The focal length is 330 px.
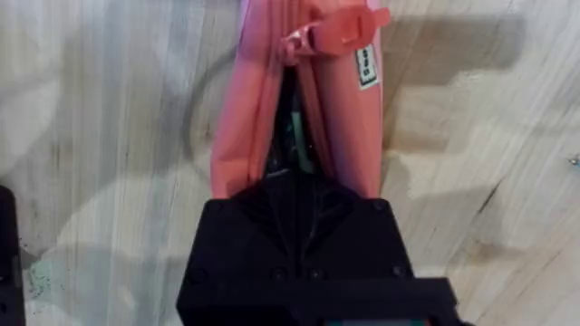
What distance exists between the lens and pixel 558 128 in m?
0.211

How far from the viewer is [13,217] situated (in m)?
0.316

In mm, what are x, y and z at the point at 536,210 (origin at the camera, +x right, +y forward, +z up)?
(172, 234, -37)

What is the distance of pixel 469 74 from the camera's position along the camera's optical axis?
0.680 ft

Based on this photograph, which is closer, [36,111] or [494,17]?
[494,17]

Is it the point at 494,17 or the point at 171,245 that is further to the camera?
the point at 171,245

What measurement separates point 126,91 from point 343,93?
6.86 inches

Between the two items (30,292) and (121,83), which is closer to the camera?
(121,83)

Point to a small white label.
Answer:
[364, 63]

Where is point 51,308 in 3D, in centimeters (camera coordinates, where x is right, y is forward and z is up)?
(-26.8, 36.5, -16.6)

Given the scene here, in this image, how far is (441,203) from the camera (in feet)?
0.798

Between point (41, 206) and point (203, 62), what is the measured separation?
0.722ft

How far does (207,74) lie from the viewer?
0.234 meters

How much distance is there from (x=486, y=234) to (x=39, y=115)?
1.193 feet

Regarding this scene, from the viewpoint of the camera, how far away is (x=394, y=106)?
8.74 inches

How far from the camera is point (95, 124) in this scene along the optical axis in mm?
265

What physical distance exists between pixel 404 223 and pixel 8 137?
1.108 ft

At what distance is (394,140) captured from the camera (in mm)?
231
